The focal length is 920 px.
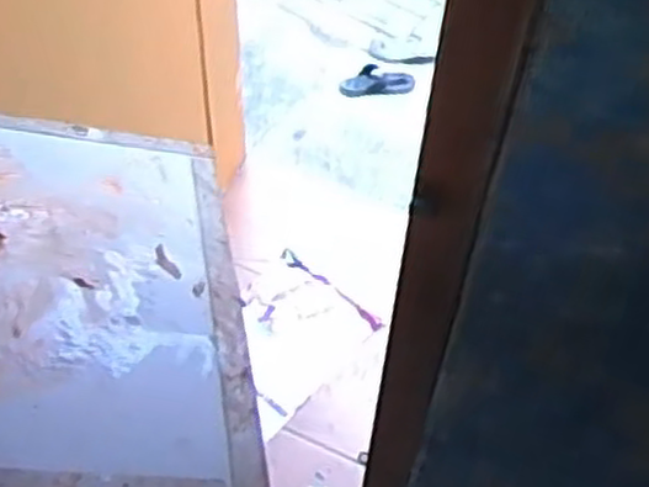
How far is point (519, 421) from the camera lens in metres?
0.788

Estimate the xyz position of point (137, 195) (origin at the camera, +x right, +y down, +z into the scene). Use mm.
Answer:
(-141, -36, 682)

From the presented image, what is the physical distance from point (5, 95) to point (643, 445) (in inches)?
50.70

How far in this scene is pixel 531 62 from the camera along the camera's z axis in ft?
1.608

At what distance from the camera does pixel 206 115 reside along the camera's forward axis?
2.441m

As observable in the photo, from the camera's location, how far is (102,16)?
6.123ft

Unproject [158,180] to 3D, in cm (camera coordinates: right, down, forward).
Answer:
(-12.9, -4.9, 70.1)

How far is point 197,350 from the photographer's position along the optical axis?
58.0 cm

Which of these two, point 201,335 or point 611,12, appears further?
point 201,335

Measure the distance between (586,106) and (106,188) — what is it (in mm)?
352

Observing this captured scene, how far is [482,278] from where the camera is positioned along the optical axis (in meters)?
0.652

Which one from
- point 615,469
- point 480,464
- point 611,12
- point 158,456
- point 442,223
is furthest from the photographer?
point 480,464

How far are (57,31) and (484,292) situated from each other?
1326 mm

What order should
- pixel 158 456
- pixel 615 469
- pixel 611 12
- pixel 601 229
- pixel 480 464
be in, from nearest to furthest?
pixel 611 12
pixel 158 456
pixel 601 229
pixel 615 469
pixel 480 464

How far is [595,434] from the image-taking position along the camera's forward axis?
0.749m

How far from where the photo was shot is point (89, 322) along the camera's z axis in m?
0.564

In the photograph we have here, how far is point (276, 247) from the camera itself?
2.788m

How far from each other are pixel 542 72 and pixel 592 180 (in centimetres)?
8.0

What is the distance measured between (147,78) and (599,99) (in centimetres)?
171.4

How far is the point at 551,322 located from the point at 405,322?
0.137 m

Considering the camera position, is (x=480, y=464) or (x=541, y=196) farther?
(x=480, y=464)

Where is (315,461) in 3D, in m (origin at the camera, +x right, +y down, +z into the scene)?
(-0.026, 0.546, 2.351)
